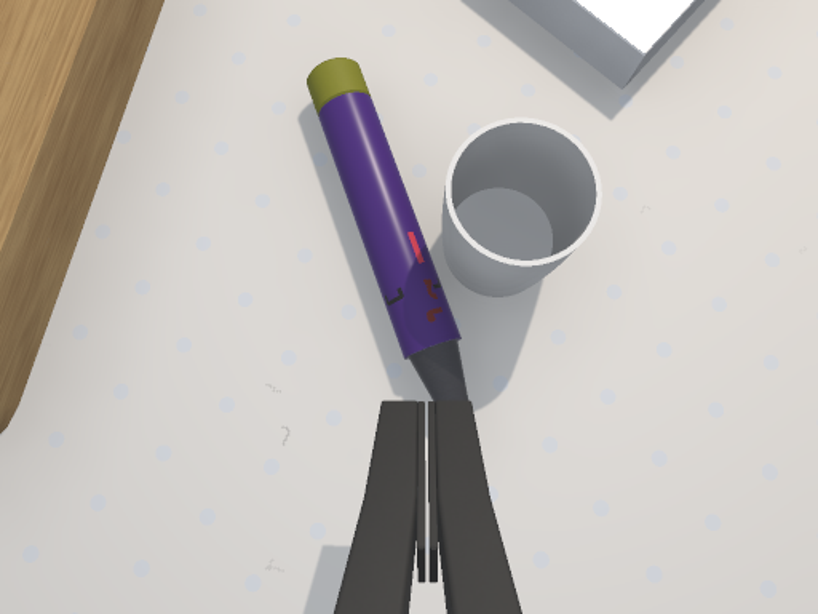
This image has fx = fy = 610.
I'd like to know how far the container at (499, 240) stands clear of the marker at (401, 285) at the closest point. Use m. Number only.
0.005
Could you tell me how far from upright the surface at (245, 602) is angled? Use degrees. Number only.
90
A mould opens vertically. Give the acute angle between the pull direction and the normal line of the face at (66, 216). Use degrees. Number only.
90
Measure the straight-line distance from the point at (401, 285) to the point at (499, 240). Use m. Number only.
0.037
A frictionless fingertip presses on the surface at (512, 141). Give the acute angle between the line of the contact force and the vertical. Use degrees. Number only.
89
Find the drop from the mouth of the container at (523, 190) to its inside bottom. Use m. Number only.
0.041
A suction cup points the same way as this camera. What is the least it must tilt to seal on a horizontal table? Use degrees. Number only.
11
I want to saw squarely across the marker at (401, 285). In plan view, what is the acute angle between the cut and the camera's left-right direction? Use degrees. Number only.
19
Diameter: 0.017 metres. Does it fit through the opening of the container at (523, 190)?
yes
